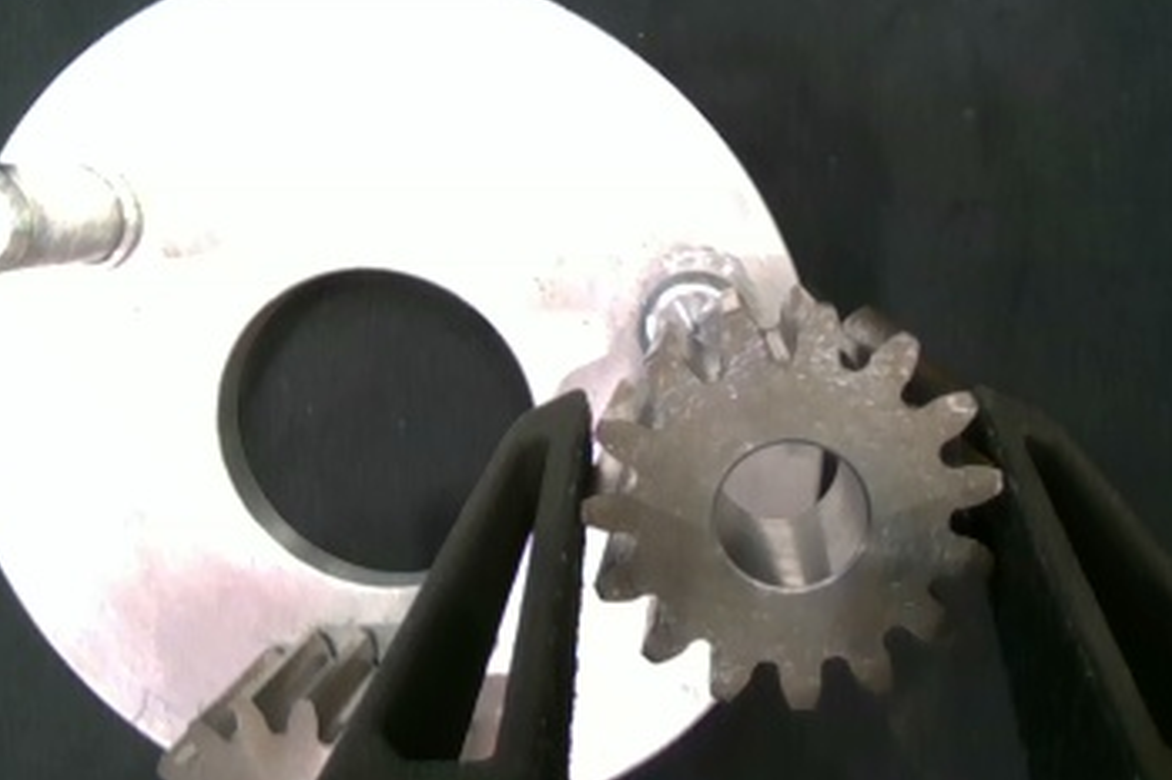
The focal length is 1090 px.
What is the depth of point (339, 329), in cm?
17.2
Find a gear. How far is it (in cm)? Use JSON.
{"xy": [731, 440], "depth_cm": 10.3}
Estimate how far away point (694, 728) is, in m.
0.187
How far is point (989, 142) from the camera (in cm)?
16.0
